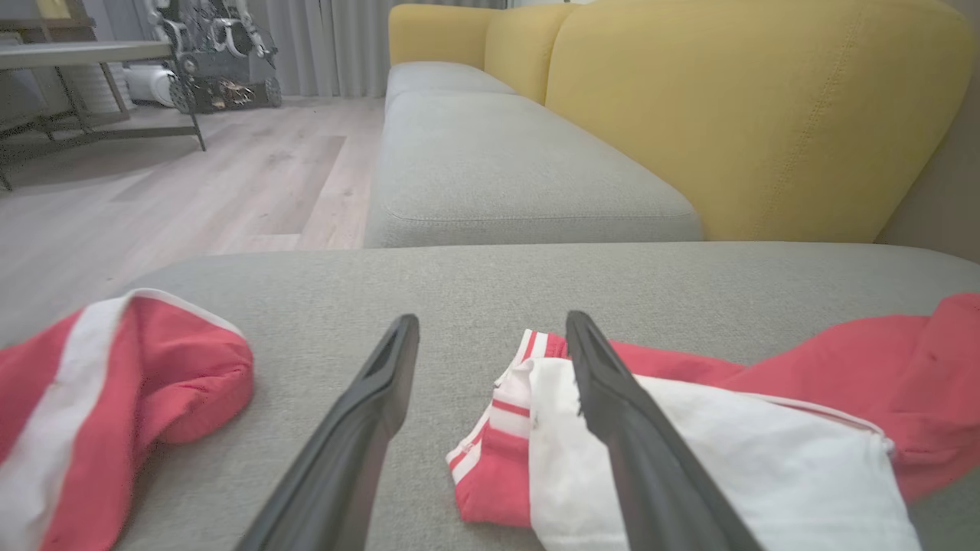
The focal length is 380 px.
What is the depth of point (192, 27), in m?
2.454
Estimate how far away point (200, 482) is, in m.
0.175
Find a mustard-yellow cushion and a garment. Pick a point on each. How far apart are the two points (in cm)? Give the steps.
Mustard-yellow cushion: at (777, 100), depth ~ 53.8 cm
Garment: at (131, 379), depth ~ 16.6 cm
Difference across the image ~ 67.7 cm
Depth difference = 53.8 - 16.6 = 37.2 cm
Total distance = sqrt(difference across the image**2 + depth difference**2) = sqrt(67.7**2 + 37.2**2) = 77.2 cm
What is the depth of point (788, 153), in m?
0.542
